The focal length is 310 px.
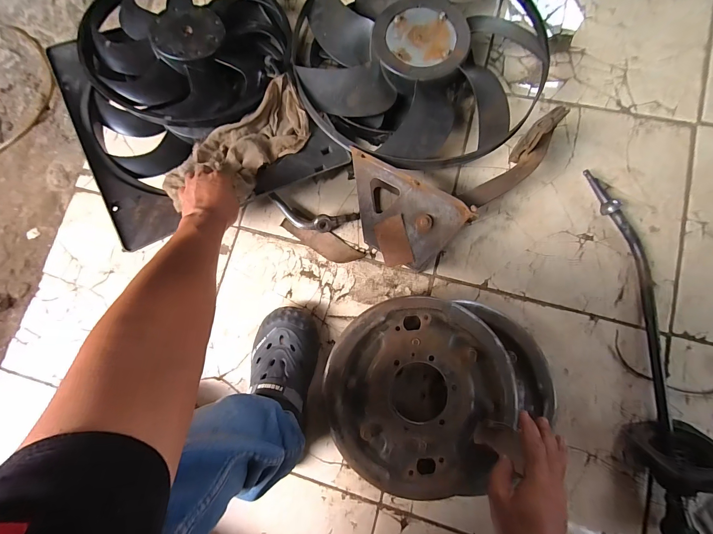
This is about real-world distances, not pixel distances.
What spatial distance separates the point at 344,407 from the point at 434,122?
19.86 inches

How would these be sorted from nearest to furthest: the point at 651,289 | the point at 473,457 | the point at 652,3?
the point at 473,457
the point at 651,289
the point at 652,3

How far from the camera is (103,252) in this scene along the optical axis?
66.5 cm

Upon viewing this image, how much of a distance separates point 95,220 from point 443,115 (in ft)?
2.42

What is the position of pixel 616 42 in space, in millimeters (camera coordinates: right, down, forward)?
(496, -429, 592)

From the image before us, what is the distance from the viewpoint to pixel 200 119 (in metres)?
0.55

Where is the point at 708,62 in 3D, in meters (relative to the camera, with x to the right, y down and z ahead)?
(0.630, -0.366, 0.554)

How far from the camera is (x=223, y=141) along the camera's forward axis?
577 millimetres

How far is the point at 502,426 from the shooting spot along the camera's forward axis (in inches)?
18.14

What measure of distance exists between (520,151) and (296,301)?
476 millimetres

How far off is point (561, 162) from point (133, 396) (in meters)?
0.71

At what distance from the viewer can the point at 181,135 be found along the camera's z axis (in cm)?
57.2

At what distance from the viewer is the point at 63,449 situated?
0.15 metres

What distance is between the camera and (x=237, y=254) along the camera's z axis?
2.028ft

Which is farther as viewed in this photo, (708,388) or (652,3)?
(652,3)

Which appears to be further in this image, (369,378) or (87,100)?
(87,100)

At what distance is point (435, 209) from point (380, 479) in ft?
1.41

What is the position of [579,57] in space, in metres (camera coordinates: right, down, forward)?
(0.433, -0.408, 0.601)

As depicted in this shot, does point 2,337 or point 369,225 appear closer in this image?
point 369,225

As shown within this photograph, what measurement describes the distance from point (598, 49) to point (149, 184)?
0.88 m

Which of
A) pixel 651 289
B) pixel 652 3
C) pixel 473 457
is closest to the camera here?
pixel 473 457

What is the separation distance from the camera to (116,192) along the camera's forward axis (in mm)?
516

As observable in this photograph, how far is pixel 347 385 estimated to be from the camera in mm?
501
